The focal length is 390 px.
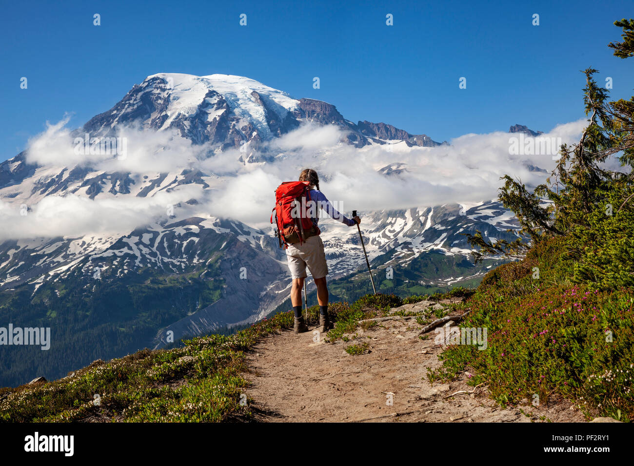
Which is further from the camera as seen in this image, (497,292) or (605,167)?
(605,167)

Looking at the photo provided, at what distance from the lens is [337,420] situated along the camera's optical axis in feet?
20.0

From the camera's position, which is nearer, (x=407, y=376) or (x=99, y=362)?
(x=407, y=376)

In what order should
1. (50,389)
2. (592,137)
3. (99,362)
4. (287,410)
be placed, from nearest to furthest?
1. (287,410)
2. (50,389)
3. (99,362)
4. (592,137)

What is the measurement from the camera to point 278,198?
1063 cm

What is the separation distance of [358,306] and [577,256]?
7.48m

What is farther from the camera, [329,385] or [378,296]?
[378,296]

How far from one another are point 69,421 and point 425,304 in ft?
37.7

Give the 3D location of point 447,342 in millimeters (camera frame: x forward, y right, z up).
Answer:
(8891, 2977, -2510)

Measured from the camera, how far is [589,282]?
7715mm

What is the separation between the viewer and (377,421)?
225 inches

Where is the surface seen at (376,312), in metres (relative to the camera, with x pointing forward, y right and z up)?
(14.10, 2.16, -2.89)

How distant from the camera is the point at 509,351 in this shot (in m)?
6.57

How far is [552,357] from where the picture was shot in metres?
5.80

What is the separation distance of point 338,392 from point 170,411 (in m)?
3.01

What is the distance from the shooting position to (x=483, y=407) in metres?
5.83

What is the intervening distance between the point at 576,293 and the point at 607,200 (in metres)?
3.96

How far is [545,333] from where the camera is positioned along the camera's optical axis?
6262 mm

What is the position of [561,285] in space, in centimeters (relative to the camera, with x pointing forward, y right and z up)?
(870, 545, -118)

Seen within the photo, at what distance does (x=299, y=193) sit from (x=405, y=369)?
17.0 feet

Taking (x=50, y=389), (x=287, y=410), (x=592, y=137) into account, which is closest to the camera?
(x=287, y=410)

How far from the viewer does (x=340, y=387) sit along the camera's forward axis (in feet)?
25.3
